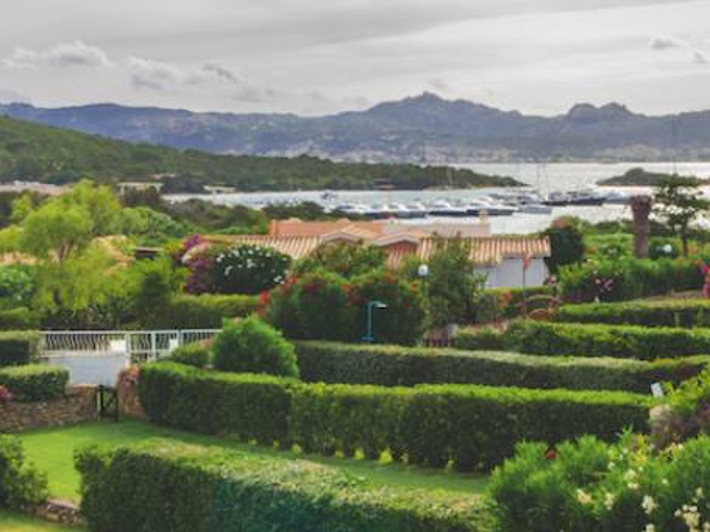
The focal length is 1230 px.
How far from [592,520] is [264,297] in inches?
844

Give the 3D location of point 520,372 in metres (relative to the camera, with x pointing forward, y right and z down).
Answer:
(22.18, 2.99, 1.92)

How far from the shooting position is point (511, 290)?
40243 mm

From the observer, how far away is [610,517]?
9730 millimetres

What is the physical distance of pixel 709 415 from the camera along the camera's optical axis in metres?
13.0

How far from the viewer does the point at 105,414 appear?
26.2 m

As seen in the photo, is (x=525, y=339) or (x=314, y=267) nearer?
(x=525, y=339)

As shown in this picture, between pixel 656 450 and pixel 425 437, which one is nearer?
pixel 656 450

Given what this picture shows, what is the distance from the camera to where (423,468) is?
65.6 feet

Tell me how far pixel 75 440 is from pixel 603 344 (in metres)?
10.4

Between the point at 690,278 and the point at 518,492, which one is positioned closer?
the point at 518,492

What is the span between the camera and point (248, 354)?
24445 mm

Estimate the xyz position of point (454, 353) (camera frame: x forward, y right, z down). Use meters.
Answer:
(23.60, 1.92, 1.67)

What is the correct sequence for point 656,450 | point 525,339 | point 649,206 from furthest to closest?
point 649,206 → point 525,339 → point 656,450

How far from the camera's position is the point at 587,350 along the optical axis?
25.1 m

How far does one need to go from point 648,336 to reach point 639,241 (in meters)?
20.2

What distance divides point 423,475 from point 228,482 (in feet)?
20.2

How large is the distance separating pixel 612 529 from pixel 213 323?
26.3 meters

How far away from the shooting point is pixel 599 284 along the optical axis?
37.1 meters

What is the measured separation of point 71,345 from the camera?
33.0 m

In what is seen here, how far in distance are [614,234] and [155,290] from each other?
32009 millimetres

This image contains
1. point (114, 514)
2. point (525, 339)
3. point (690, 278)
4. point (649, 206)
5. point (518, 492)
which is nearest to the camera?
point (518, 492)

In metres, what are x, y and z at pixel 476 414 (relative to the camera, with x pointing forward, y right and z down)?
(19.37, 1.92, 2.32)
